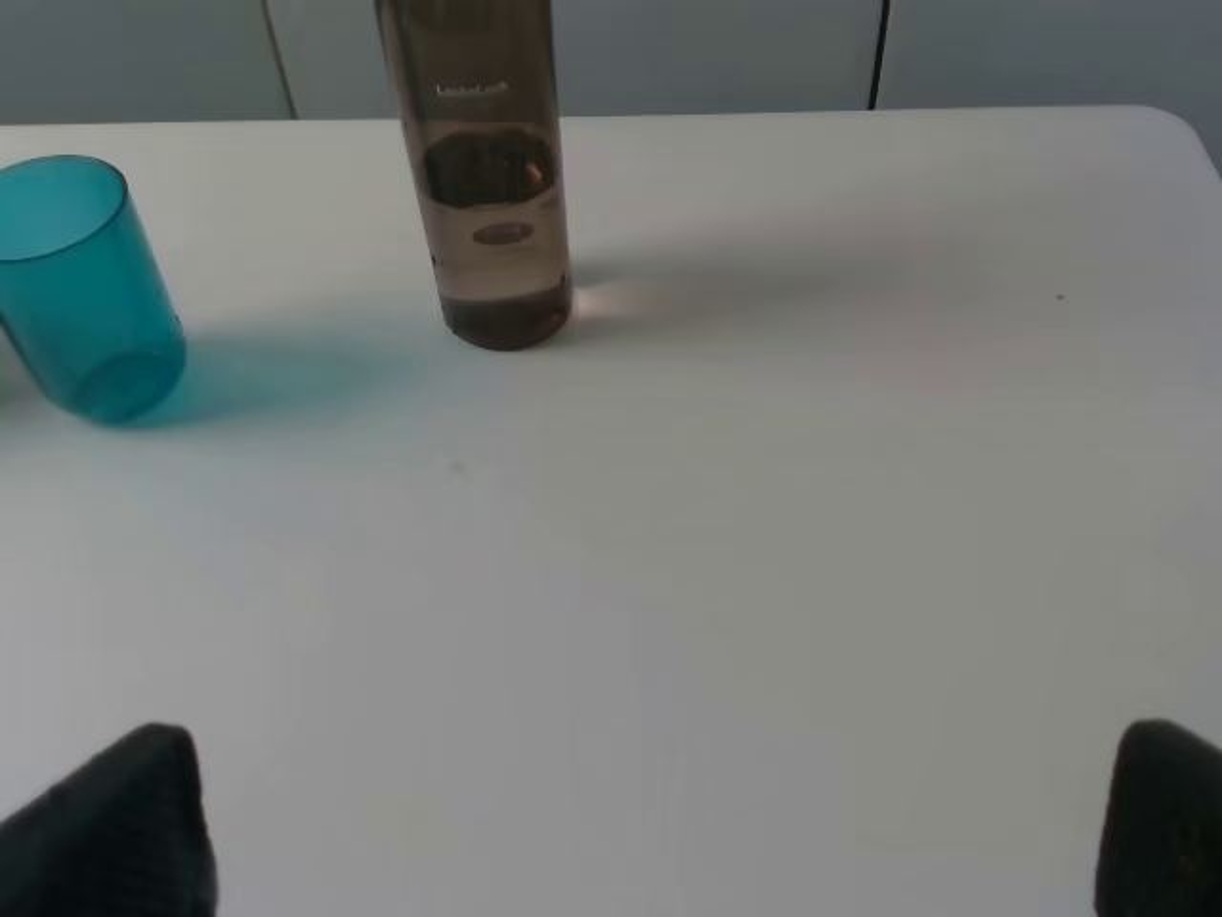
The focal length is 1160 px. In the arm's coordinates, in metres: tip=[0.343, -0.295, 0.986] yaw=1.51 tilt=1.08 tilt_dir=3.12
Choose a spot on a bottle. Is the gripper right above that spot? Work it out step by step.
Bottle: pixel (476, 184)
Where the gripper would land: below the picture
Offset right in the picture ≈ -0.059 m
Offset up in the picture ≈ 0.327 m
Picture right, in the arm's axes = (cos(yaw), sin(yaw)) = (cos(1.51), sin(1.51)) = (0.061, 0.998)
Picture up, in the arm's axes = (-sin(yaw), cos(yaw)) = (-0.998, 0.061)
Move = offset right * picture right + offset up * picture up = -0.059 * (0.061, 0.998) + 0.327 * (-0.998, 0.061) = (-0.330, -0.039) m
New position = tip + move = (0.343, -0.295) + (-0.330, -0.039) = (0.013, -0.334) m
Distance to move = sqrt((-0.330)^2 + (-0.039)^2) = 0.332 m
Lined up (within 0.02 m)? 0.332 >= 0.02, so no
